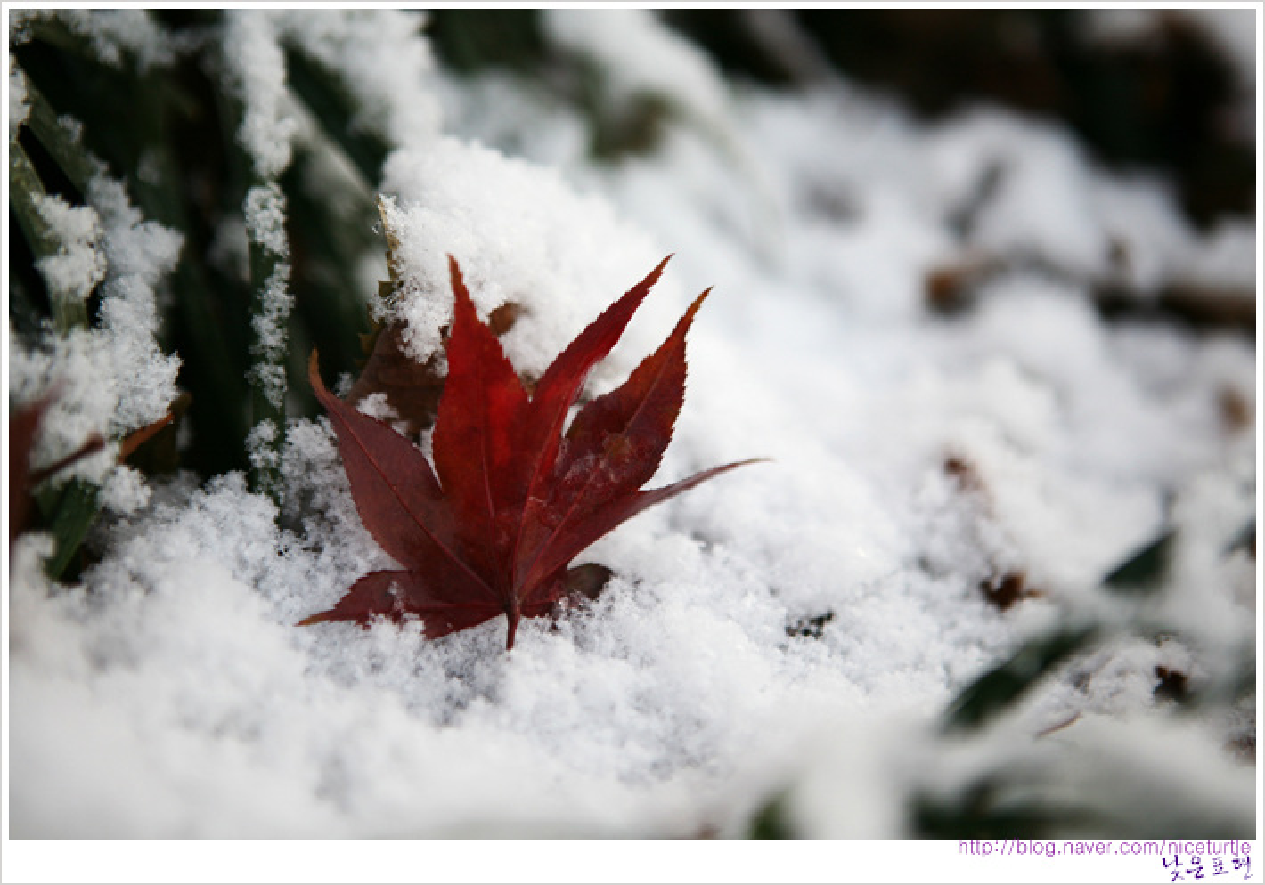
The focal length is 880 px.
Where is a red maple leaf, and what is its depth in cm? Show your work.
Location: (506, 474)
Endpoints: (303, 624), (706, 296)
Size in the image = √((706 − 303)² + (624 − 296)²) = 520 px
Real size ≈ 6.3 cm
Distance = focal length × real size ÷ size in the image = 880 × 6.3 ÷ 520 = 10.7 cm
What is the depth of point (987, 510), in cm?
14.9
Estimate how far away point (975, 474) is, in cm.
15.4
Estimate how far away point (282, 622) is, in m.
0.108
